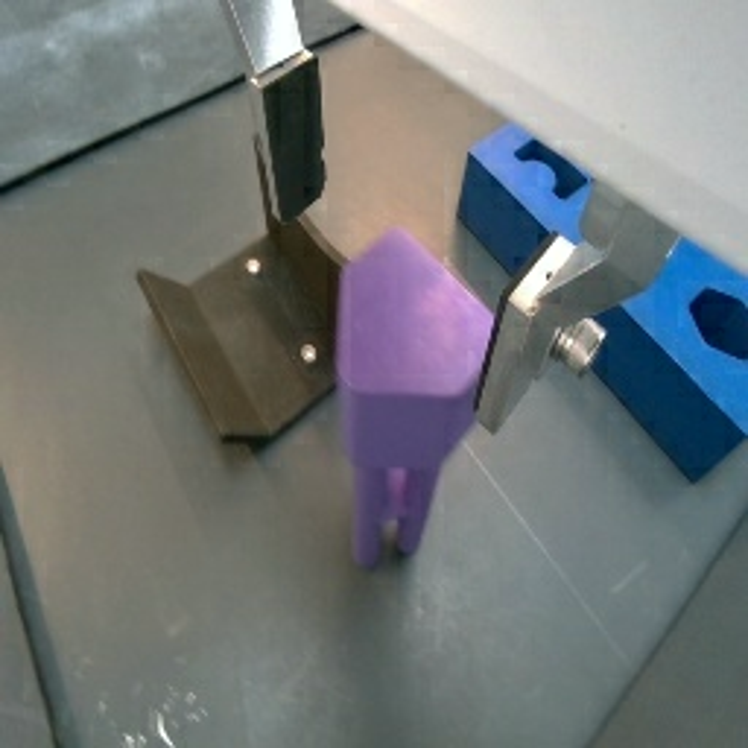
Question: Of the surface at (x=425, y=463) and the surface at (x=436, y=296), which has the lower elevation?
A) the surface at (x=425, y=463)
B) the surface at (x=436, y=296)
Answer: A)

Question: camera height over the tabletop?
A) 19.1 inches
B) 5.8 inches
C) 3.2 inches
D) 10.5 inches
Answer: D)

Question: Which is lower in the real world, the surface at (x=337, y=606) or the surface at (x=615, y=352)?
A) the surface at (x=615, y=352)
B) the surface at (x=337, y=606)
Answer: B)

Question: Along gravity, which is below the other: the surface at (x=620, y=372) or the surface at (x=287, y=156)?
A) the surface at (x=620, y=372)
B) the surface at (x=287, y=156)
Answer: A)

